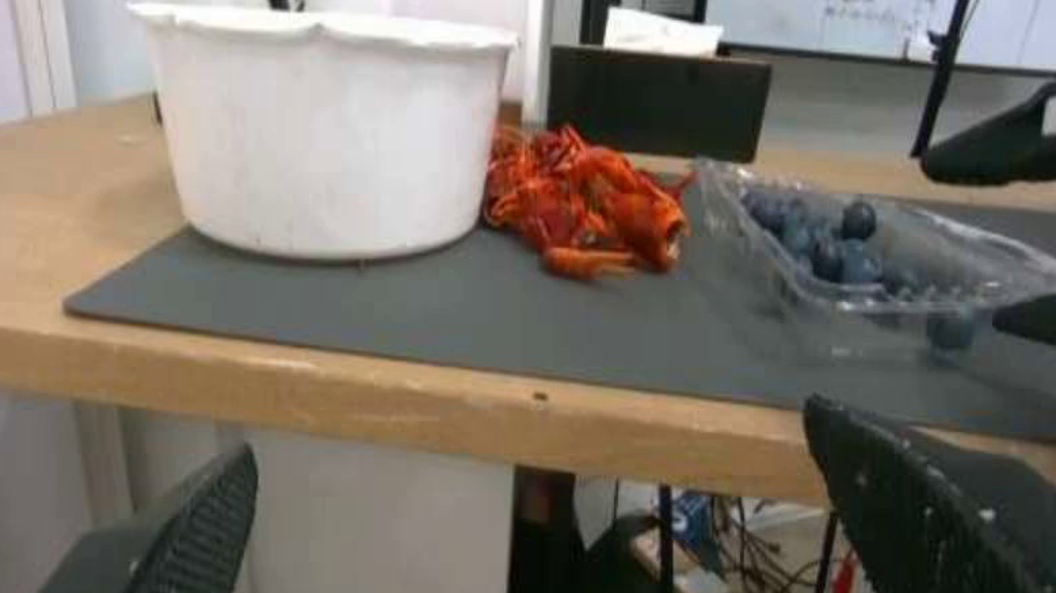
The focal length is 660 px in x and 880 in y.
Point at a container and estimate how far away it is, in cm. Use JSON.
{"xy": [330, 132], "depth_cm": 32.1}
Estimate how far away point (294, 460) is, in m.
1.091
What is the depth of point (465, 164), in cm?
37.4
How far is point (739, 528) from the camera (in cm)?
156.6
